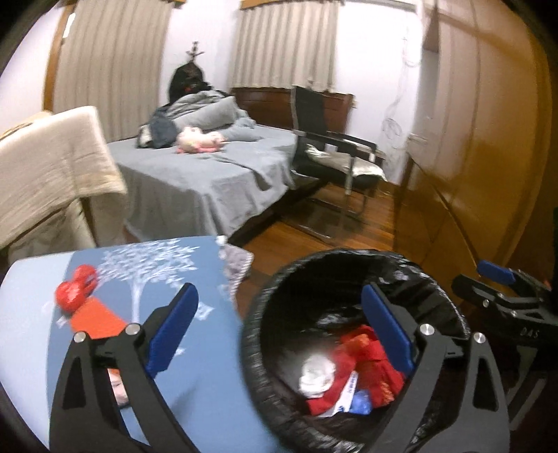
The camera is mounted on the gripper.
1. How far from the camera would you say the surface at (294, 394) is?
Around 0.237m.
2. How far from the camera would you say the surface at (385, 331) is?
Around 0.081m.
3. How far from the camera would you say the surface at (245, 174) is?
Around 0.969m.
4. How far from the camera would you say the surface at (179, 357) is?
Around 0.193m.
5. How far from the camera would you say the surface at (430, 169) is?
Around 0.865m.
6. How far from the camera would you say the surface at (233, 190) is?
Around 0.922m.
